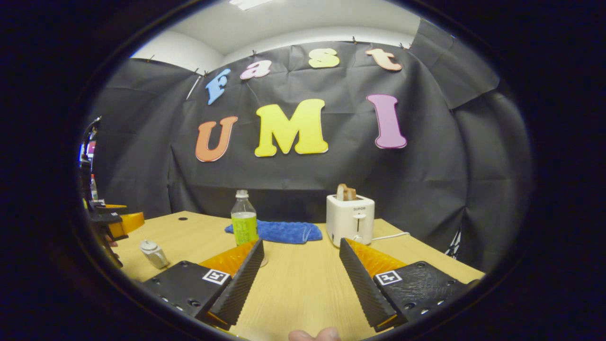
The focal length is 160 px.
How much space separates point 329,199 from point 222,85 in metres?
1.079

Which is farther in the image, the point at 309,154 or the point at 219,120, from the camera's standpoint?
the point at 219,120

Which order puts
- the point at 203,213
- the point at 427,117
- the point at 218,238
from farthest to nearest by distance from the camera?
the point at 203,213 > the point at 427,117 > the point at 218,238

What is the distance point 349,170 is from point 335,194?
0.112m

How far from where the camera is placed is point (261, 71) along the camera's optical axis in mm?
716

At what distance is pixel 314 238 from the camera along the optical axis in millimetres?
437

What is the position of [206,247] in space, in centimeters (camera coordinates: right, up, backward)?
(-28.3, -24.1, -32.3)

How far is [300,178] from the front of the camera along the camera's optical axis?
1.925 feet

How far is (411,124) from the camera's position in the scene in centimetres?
47.4

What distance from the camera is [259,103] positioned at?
67.7 cm

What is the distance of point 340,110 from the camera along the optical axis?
56.7 centimetres

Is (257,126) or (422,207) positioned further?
(257,126)

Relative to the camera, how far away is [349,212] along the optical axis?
1.136 feet

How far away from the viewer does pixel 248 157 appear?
0.647 meters

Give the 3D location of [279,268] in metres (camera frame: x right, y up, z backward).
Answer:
(-0.057, -0.238, -0.276)

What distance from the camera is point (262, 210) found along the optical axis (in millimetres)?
618

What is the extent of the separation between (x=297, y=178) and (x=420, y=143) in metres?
0.529

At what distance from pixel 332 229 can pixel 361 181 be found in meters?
0.237

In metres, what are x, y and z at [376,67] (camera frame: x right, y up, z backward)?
(0.382, 0.639, -0.541)

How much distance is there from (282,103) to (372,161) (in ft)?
1.636

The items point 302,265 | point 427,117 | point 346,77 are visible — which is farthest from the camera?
point 346,77

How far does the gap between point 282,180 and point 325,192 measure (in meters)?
0.179

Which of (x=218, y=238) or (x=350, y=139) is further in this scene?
(x=350, y=139)
